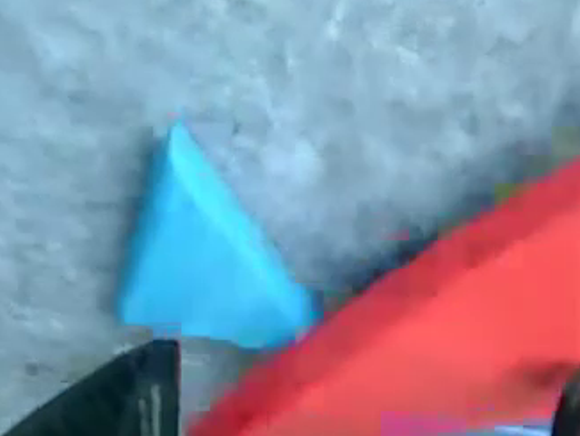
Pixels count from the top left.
distance from camera to the blue triangle @ <201, 257>?
11.2 centimetres

How far does pixel <337, 360> lie from the point of view of this shot?
11.5 centimetres

What's the z-distance of pixel <331, 102> from the camera?
10.8 centimetres

From this vantage point, how far off is pixel <292, 169>?
11.3 centimetres

how far away is the blue triangle @ <201, 257> from pixel <445, 134>
3.8 centimetres

Pixel <168, 305> — depth?
11.8 centimetres

How far is pixel <315, 132> from where the picture was taken?
11.0 centimetres

What's the range from the camera to pixel <445, 134>?
11.2 centimetres

